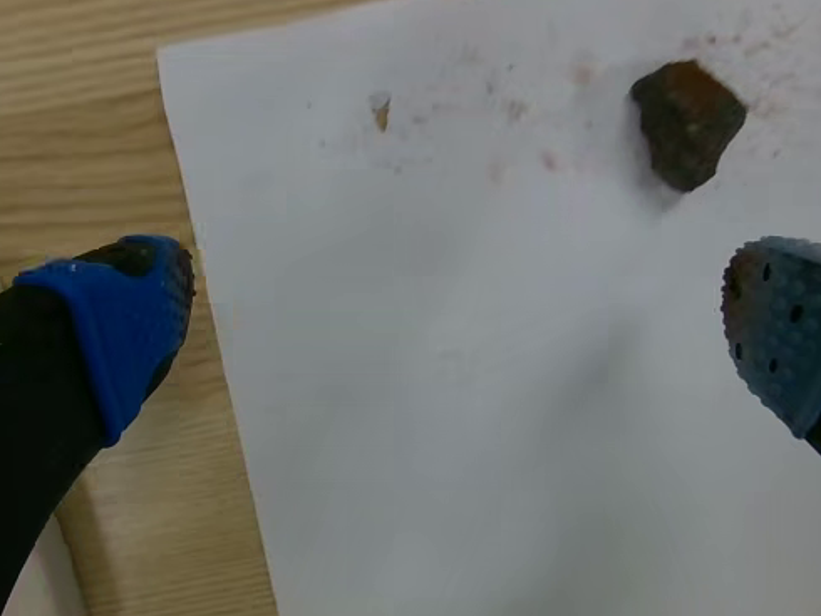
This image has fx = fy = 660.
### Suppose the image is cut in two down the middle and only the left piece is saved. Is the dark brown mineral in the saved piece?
no

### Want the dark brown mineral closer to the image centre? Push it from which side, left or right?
right

